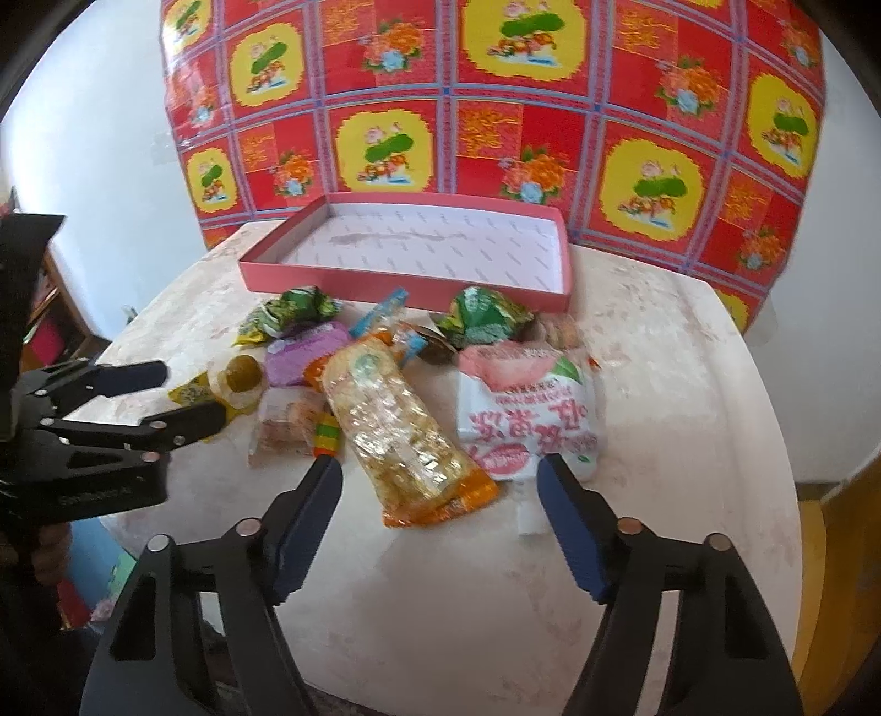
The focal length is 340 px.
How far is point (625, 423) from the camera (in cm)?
17.5
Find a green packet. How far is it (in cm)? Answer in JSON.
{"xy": [482, 316], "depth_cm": 18.8}
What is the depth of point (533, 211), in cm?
32.5
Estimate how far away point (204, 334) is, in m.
0.235
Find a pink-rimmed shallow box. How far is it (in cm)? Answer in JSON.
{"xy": [359, 247], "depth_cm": 31.6}
